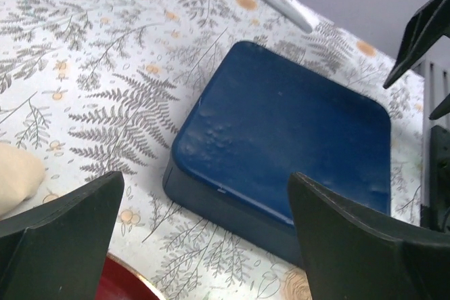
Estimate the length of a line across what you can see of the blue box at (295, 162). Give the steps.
Physical size ≈ 18.4 cm
Edge pixels: (192, 111), (389, 210)
Size in the image = √((389 - 192)² + (210 - 111)²) = 220 px
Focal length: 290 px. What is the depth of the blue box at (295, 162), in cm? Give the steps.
Depth = focal length · physical size / size in the image = 290 · 18.4 / 220 = 24.3 cm
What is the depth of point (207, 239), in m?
0.247
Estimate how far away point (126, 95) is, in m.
0.308
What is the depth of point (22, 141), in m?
0.247
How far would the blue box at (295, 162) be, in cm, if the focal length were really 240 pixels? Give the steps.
Depth = focal length · physical size / size in the image = 240 · 18.4 / 220 = 20.1 cm
